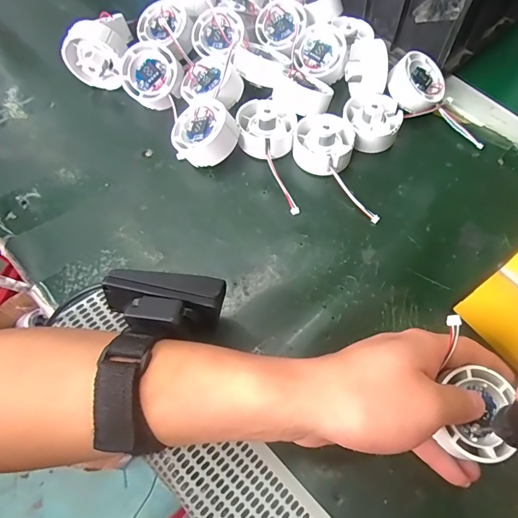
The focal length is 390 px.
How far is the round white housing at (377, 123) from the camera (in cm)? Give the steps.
Edge pixels: (342, 117), (403, 117)
Actual size ≈ 5.8 cm
Size in the image = 403 − 342 = 61 px
Depth = focal length × actual size / size in the image = 390 × 5.8 / 61 = 37.1 cm
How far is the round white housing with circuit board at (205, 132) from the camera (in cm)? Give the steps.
Edge pixels: (206, 97), (205, 167)
Actual size ≈ 6.1 cm
Size in the image = √((206 − 205)² + (167 − 97)²) = 70 px
Depth = focal length × actual size / size in the image = 390 × 6.1 / 70 = 34.0 cm
